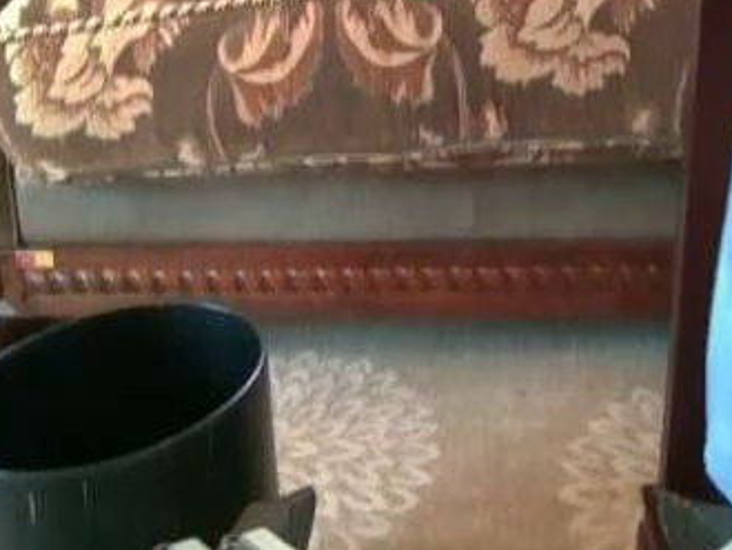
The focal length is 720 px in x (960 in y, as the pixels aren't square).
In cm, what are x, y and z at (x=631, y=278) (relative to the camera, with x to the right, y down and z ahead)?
(37.6, 0.3, 98.5)

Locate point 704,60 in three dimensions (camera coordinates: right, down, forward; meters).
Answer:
(0.281, -0.134, 0.571)

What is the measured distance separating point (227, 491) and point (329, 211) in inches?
21.84

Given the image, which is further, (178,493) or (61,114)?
(61,114)

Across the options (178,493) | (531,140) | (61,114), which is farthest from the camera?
(61,114)

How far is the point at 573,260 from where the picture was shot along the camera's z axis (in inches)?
39.03

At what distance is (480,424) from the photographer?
0.967 metres

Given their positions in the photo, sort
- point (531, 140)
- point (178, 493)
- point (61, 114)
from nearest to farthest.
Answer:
point (178, 493) → point (531, 140) → point (61, 114)

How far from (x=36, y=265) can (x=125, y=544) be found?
0.726 meters

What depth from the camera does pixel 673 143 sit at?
2.821 feet

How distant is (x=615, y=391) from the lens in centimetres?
99.9

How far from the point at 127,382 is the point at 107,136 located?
0.384 m

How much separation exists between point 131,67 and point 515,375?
61.0cm

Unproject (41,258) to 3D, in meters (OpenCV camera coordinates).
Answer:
(-0.469, -0.019, 1.107)

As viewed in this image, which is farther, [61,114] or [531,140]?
[61,114]

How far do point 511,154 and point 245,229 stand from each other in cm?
39.8

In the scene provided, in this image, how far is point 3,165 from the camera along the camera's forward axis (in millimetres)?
1085

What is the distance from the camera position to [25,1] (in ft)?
3.216

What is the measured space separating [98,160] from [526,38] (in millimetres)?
563

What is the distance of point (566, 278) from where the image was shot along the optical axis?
99.6 cm

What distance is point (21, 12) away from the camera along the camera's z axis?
97.6cm

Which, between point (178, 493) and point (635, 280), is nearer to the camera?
point (178, 493)

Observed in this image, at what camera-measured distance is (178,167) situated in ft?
3.173
